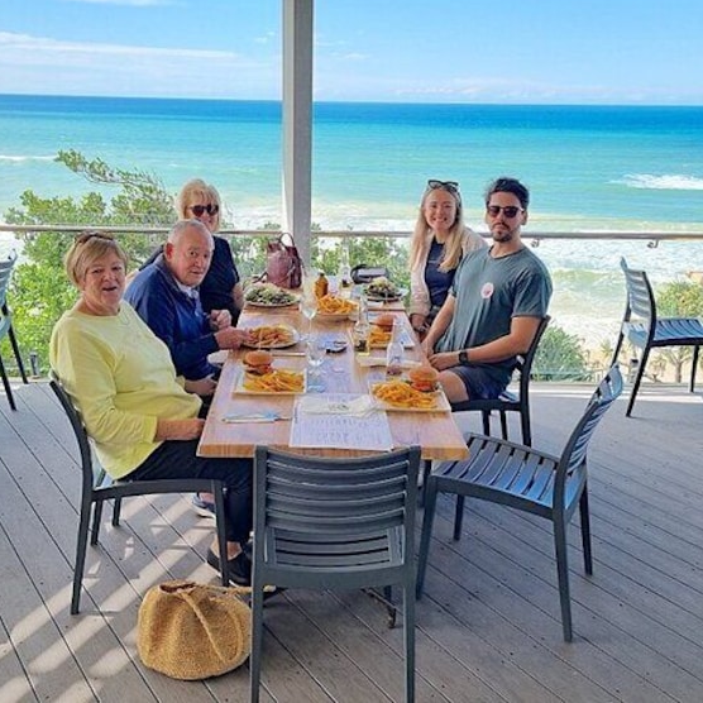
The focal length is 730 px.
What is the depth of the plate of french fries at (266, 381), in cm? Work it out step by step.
Endpoints: (236, 388), (304, 388)
True size ≈ 21.6 cm
Size in pixels = 304 − 236 = 68 px
Distance from the camera = focal length × true size / size in pixels = 730 × 21.6 / 68 = 231.9 cm
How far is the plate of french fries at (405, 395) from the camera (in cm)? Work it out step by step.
Endpoints: (370, 393), (444, 397)
True size ≈ 22.4 cm
Size in pixels = √((444 − 370)² + (397 − 393)²) = 74 px
Distance from the camera = focal length × true size / size in pixels = 730 × 22.4 / 74 = 221.0 cm
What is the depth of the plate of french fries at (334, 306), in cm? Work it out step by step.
Endpoints: (315, 305), (357, 312)
True size ≈ 18.6 cm
Size in pixels = √((357 − 315)² + (312 − 305)²) = 43 px
Distance from the camera = focal length × true size / size in pixels = 730 × 18.6 / 43 = 315.8 cm
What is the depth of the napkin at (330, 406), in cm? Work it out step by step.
Endpoints: (295, 405), (376, 406)
True size ≈ 24.1 cm
Size in pixels = √((376 − 295)² + (406 − 405)²) = 81 px
Distance from the camera = focal length × true size / size in pixels = 730 × 24.1 / 81 = 217.2 cm
